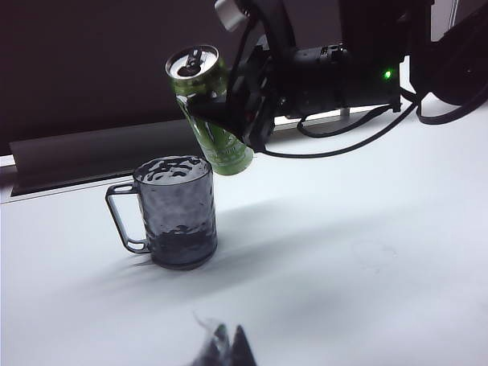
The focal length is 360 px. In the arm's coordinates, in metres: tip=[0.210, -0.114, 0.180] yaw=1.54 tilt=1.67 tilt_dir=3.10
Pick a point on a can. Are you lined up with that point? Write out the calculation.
Can: pixel (197, 71)
Spot straight below the gripper: below the image
Gap right in the image ≈ -0.053 m
Gap up in the image ≈ 0.289 m
Image right, in the arm's axes = (cos(yaw), sin(yaw)) = (cos(1.54), sin(1.54)) = (0.031, 1.000)
Image up, in the arm's axes = (-sin(yaw), cos(yaw)) = (-1.000, 0.031)
Move = gap right × image right + gap up × image up = -0.053 × (0.031, 1.000) + 0.289 × (-1.000, 0.031) = (-0.291, -0.044) m
New position = tip + move = (0.210, -0.114) + (-0.291, -0.044) = (-0.081, -0.158) m
Length of the move = √((-0.291)² + (-0.044)²) = 0.294 m
Lined up (within 0.02 m)? 0.294 ≥ 0.02, so no
